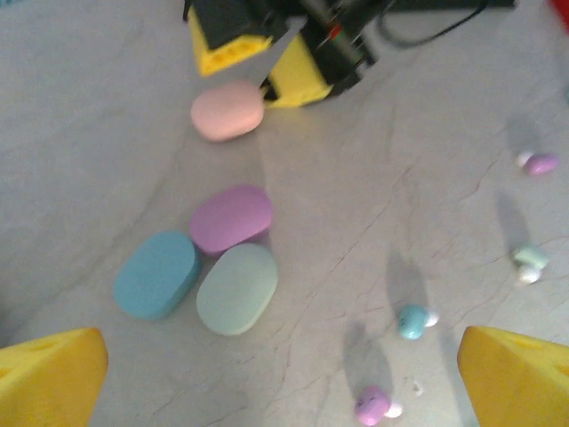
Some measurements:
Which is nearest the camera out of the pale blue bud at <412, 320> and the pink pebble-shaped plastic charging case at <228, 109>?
The pale blue bud.
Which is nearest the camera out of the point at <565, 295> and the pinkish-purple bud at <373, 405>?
The pinkish-purple bud at <373, 405>.
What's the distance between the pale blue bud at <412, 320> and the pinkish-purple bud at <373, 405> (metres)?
~0.055 m.
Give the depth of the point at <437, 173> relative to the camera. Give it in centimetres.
~28.0 cm.
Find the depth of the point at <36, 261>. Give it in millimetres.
~252 mm.
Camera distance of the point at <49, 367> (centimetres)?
~7.2 cm.
